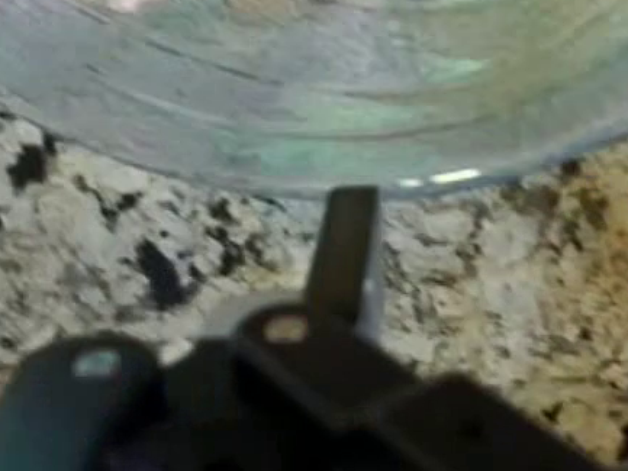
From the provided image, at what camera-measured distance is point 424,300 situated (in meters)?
0.409

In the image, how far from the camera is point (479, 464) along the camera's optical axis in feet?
0.289

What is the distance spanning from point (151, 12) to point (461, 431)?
239 mm

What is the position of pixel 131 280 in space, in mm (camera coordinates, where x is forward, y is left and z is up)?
(448, 72, -17)

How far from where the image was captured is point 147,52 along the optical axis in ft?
1.000

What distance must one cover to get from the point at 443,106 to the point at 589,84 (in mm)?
42

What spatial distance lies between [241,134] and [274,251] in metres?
0.132

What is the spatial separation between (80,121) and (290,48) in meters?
0.059

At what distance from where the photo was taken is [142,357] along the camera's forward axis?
4.50 inches

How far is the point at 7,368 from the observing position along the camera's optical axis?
496mm

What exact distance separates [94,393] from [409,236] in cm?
29.4

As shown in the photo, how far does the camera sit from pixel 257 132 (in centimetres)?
29.1

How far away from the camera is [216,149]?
289mm

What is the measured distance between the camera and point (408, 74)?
0.288 meters

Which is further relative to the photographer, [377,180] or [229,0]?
[229,0]

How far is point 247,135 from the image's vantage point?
0.953 feet

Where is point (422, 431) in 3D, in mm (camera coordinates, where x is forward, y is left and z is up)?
(92, -9, -17)

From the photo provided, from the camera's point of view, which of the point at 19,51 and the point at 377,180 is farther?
the point at 19,51

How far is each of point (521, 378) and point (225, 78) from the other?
0.606 ft

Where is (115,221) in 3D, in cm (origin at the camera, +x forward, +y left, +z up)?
(43.4, 7.6, 0.6)
